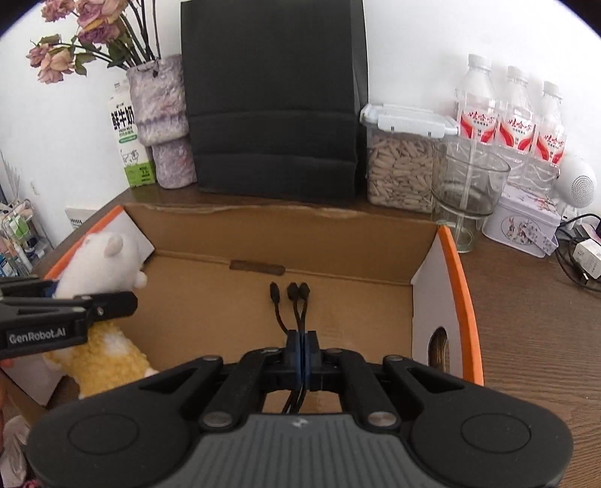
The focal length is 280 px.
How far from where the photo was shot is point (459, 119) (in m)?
0.284

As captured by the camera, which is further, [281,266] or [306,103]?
[306,103]

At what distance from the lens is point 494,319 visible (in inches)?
8.16

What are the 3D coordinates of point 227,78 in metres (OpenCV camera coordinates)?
(-0.098, -0.256, 0.297)

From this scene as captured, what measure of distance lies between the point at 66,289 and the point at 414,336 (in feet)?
0.837

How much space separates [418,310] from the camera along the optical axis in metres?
0.207

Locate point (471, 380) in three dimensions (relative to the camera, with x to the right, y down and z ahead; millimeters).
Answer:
(78, 50, 105)

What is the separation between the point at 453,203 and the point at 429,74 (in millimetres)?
218

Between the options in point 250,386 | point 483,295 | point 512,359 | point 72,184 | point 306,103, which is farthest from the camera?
point 72,184

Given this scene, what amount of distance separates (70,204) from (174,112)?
0.923m

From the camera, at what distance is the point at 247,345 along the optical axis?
21.0 cm

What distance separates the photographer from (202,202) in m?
0.406

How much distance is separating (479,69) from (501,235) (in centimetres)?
22.4

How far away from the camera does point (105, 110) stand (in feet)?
1.649

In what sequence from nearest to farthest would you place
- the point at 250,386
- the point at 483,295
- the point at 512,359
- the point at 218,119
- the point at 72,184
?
the point at 250,386, the point at 512,359, the point at 483,295, the point at 218,119, the point at 72,184

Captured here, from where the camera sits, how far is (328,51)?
0.774ft

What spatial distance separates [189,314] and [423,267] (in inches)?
8.21

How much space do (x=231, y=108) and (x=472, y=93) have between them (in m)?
0.324

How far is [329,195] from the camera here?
1.180ft

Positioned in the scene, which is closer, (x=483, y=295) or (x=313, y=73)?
(x=483, y=295)

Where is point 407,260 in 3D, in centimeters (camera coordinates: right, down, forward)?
(9.0, -0.9, 22.6)

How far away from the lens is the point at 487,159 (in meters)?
0.253

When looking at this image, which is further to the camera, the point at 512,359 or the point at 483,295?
the point at 483,295
